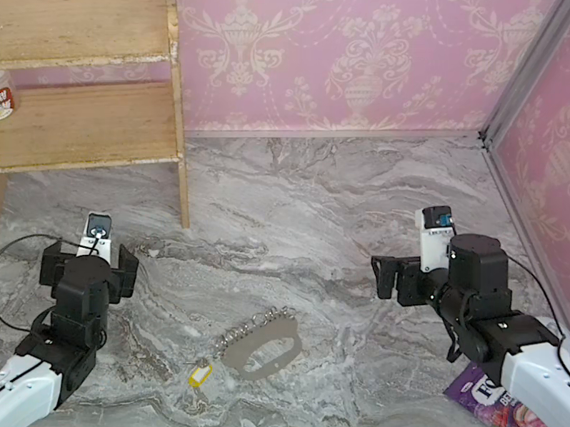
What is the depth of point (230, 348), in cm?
90.4
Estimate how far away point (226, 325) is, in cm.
93.6
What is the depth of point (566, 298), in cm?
101.5
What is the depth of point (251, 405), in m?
0.845
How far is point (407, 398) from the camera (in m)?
0.852
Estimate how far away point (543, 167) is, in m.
1.094
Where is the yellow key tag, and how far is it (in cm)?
(198, 377), 87.3 cm
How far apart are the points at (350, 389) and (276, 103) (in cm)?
62.9
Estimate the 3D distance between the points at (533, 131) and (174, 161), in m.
0.785
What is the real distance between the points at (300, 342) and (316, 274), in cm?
14.1
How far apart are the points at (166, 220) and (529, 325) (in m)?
0.663
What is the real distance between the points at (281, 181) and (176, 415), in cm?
53.1
